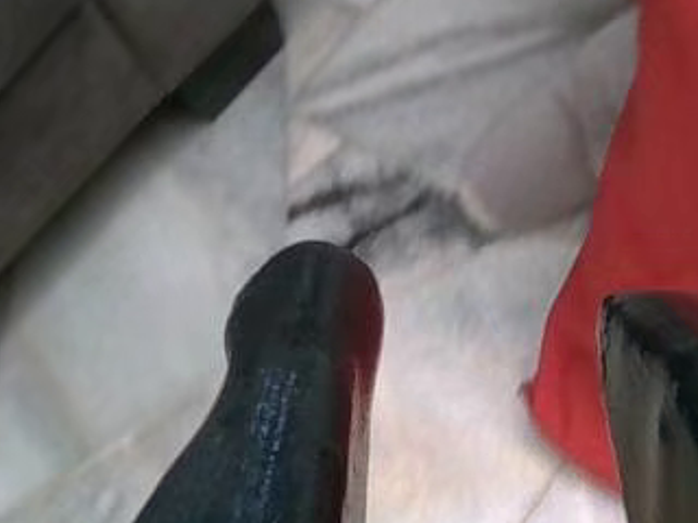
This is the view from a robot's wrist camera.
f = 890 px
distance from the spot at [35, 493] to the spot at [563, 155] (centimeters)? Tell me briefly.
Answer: The spot at [563, 155] lies at a distance from the spot at [35, 493] of about 51.3 cm.
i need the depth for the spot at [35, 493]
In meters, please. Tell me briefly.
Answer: The spot at [35, 493] sits 0.762 m from the camera.
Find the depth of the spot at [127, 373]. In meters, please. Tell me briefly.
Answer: In this image, the depth of the spot at [127, 373] is roughly 0.788 m.
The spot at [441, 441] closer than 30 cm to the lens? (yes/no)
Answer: No.
